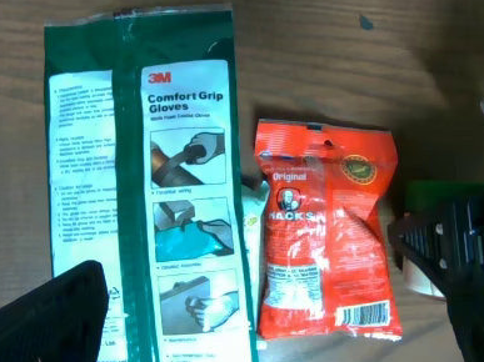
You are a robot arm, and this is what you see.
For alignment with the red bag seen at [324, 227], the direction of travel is right.
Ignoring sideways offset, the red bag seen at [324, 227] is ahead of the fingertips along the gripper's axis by 0.165 metres.
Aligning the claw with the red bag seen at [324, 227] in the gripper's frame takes 0.035 metres right and 0.112 metres down.
